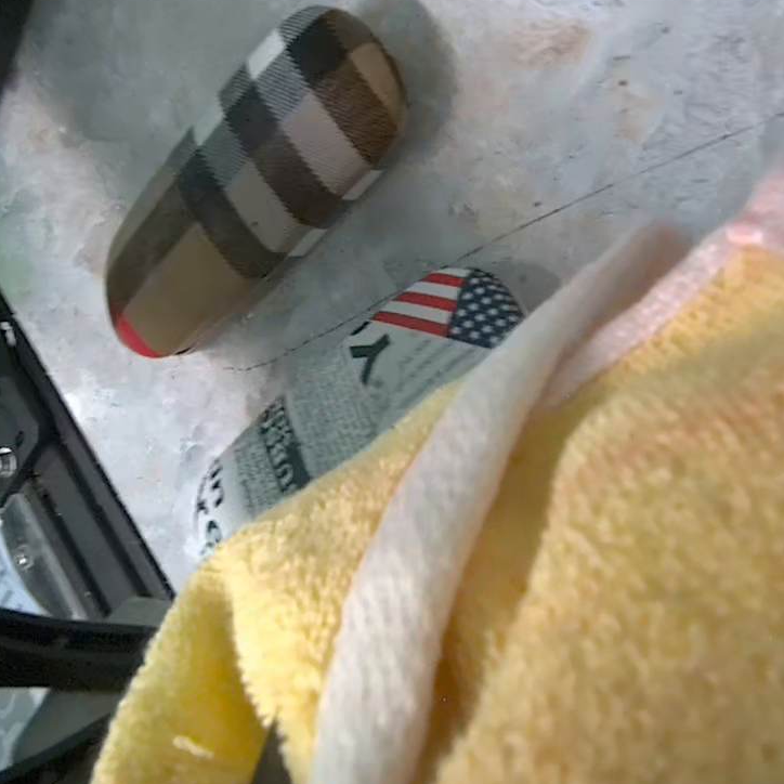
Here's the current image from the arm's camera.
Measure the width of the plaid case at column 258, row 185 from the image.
6.1cm.

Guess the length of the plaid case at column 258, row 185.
15.5cm.

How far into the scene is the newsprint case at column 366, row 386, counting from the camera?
24.6cm.

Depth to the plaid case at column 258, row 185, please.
26.5cm.

